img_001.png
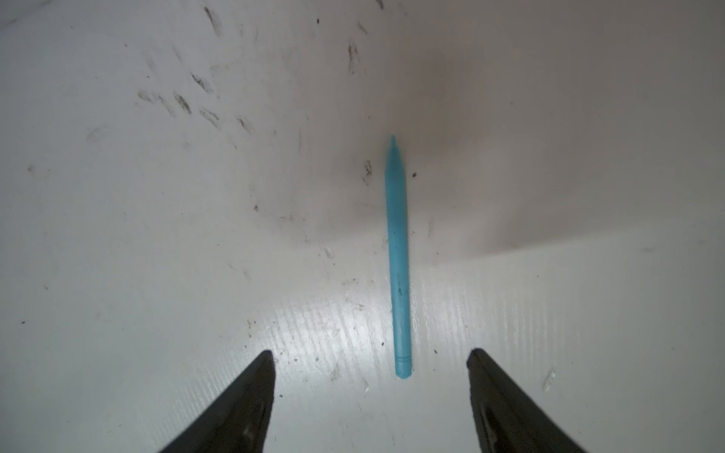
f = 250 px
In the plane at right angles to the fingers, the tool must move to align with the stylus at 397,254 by two centimetres right and two centimetres up.
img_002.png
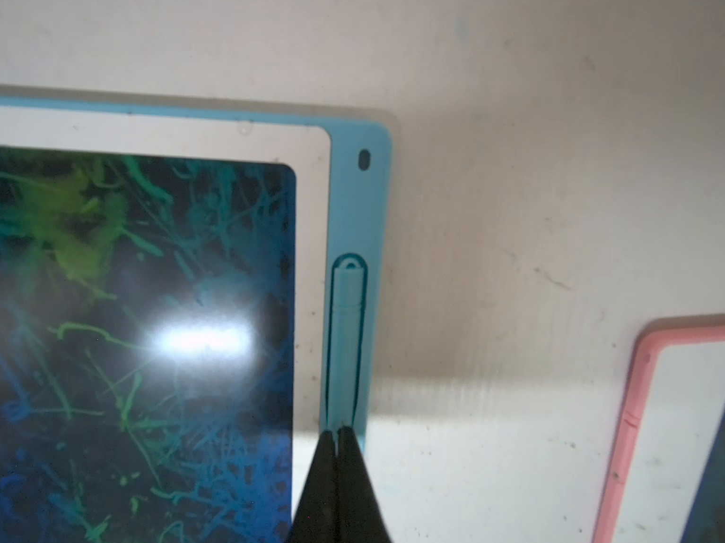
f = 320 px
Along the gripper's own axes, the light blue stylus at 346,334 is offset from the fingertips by one centimetre right, three centimetres up and two centimetres forward.
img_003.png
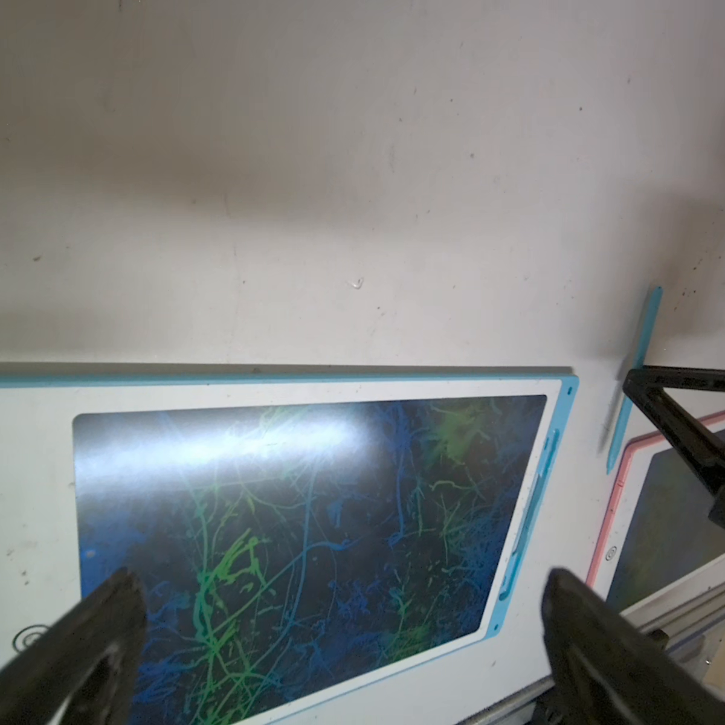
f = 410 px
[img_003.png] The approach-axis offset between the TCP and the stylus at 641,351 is nineteen centimetres.
